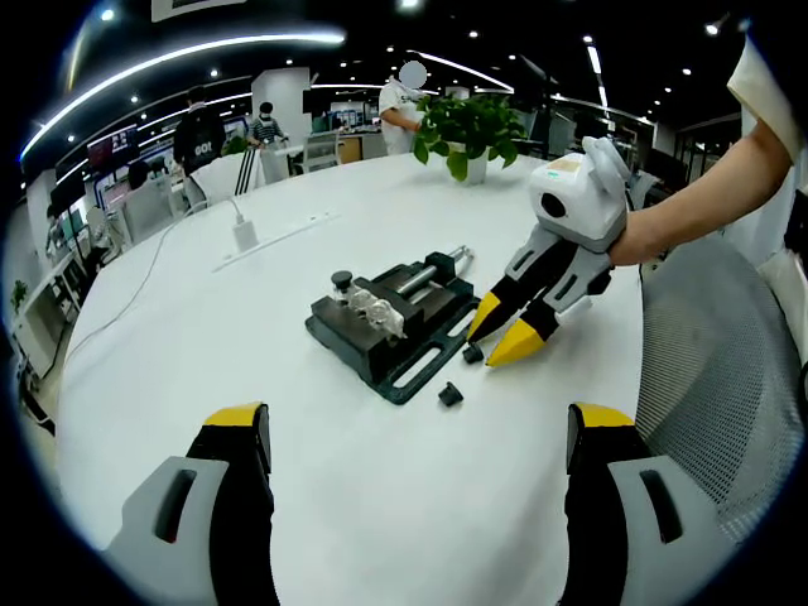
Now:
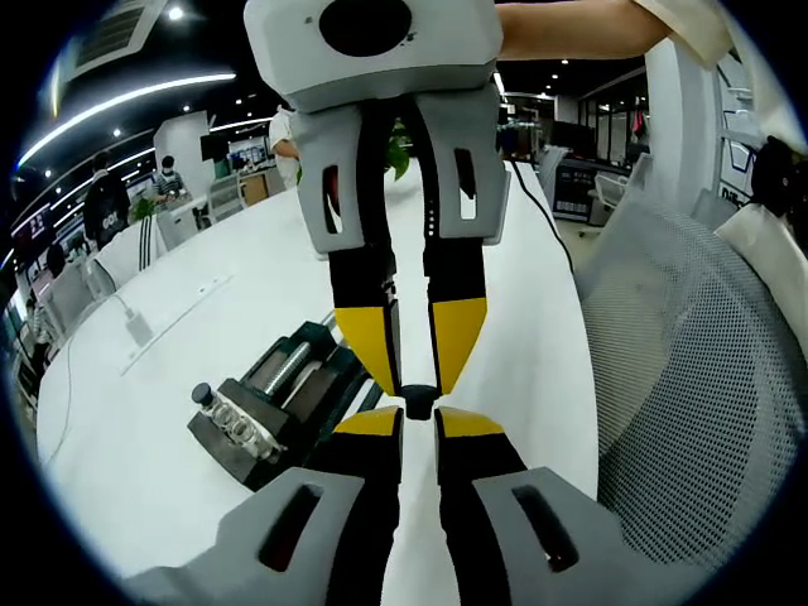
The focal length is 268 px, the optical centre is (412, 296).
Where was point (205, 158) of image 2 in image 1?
[305, 111]
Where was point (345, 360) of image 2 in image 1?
[461, 289]
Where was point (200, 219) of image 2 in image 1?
[292, 165]
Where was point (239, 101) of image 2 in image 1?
[343, 64]
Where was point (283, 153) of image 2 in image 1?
[390, 120]
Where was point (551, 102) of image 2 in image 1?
[650, 128]
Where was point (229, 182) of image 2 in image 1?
[326, 138]
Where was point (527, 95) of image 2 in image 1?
[628, 115]
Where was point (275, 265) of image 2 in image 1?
[388, 213]
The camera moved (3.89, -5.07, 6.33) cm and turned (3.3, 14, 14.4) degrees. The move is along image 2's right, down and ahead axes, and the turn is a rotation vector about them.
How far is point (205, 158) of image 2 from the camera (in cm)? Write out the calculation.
Match in image 1: (305, 111)
Lens distortion: too large to triangulate
Depth ~ 249.9 cm
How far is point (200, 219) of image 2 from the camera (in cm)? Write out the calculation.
Match in image 1: (292, 165)
Lens distortion: too large to triangulate
Depth ~ 241.0 cm
